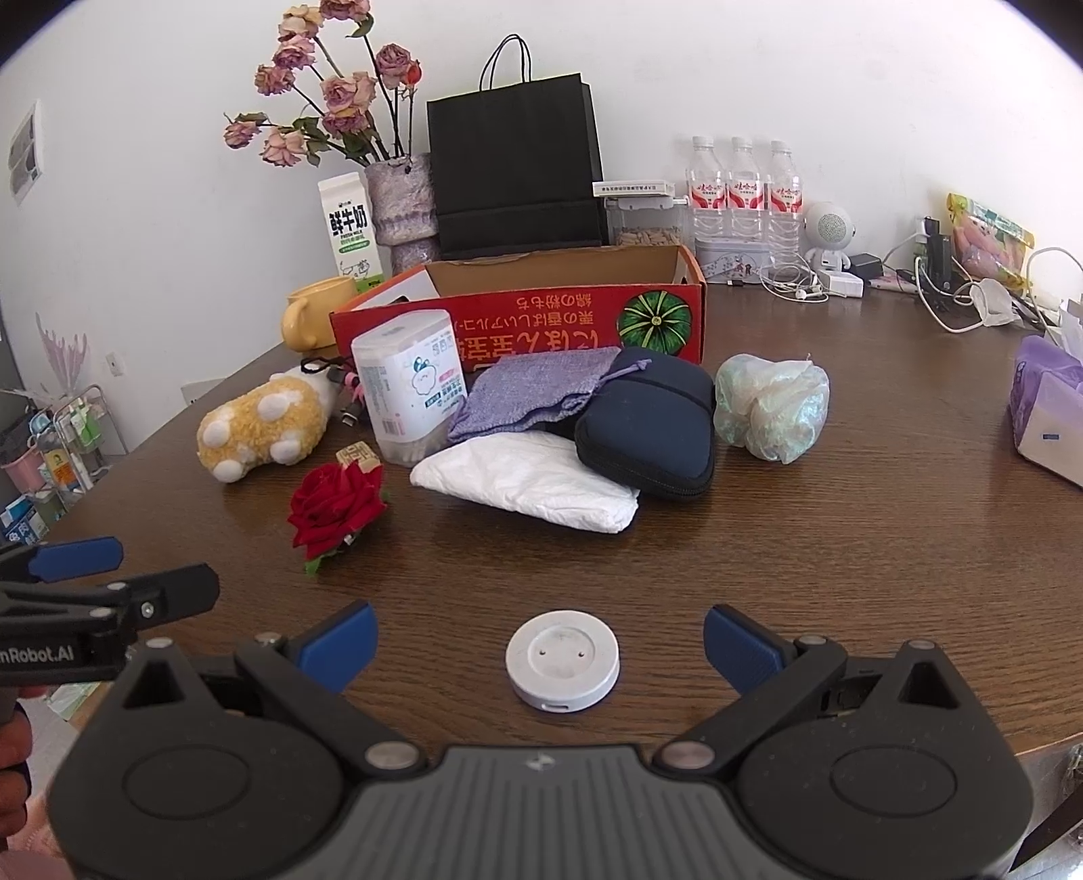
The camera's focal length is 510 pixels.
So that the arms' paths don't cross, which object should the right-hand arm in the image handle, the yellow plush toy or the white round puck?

the white round puck

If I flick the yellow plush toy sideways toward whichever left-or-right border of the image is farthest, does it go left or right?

right

